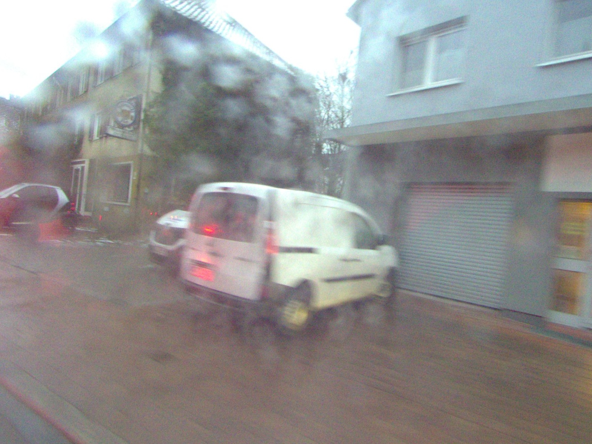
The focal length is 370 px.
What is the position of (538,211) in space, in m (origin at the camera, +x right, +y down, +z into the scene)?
(4.07, -0.17, 6.05)

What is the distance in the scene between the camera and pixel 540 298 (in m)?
5.92

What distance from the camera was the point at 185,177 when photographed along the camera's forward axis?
46.1 feet

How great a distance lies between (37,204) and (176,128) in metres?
5.01

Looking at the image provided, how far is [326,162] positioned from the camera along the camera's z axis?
18.8 metres

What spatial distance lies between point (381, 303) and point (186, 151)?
10166mm

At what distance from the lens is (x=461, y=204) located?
7.31 metres

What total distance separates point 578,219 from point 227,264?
223 inches

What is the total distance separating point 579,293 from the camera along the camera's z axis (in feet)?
18.8

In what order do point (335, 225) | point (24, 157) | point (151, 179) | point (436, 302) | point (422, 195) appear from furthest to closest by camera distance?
1. point (24, 157)
2. point (151, 179)
3. point (422, 195)
4. point (436, 302)
5. point (335, 225)

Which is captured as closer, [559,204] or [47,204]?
[559,204]

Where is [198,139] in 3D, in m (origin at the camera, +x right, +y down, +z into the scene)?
(-3.77, -3.05, 14.27)

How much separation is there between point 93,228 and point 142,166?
3.69m

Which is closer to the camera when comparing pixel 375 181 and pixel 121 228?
pixel 375 181

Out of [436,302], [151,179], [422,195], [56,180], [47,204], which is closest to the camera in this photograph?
[436,302]

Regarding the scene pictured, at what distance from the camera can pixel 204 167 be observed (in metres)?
14.4

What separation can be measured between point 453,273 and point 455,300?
53 cm

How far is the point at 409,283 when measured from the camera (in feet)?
26.3

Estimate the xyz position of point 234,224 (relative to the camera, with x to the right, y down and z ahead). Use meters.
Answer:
(-0.73, 0.04, 4.37)

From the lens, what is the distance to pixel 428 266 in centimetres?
772

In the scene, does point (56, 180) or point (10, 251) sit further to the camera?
point (56, 180)

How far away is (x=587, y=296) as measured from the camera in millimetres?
5651

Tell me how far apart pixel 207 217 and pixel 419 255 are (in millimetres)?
4907
